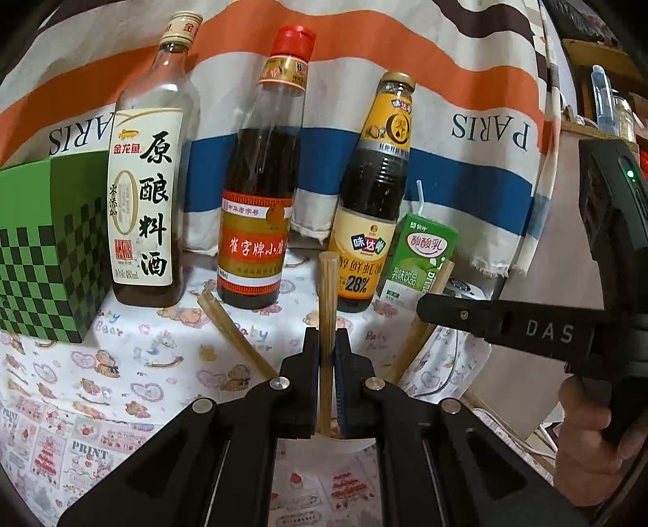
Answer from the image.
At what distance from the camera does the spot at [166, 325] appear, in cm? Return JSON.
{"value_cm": 16.7}
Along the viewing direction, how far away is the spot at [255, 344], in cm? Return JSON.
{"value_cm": 20.0}
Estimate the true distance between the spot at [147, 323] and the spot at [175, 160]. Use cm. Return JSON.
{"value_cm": 12.8}
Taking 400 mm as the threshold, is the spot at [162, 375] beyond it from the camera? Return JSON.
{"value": false}
